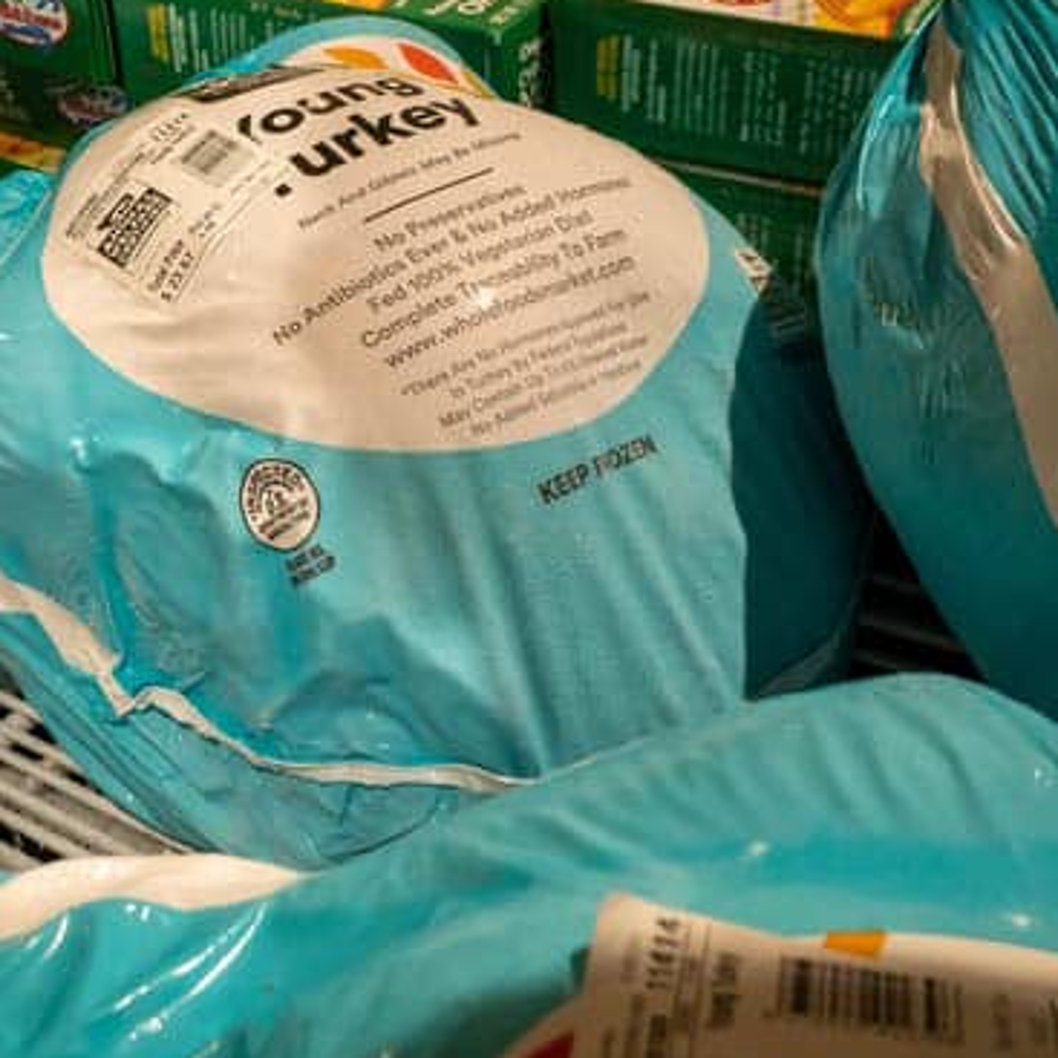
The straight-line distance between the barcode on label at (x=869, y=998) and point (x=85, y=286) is 30.8 cm.
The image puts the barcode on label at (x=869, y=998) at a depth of 36.9 cm.
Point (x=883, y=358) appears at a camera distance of 53.8 cm.
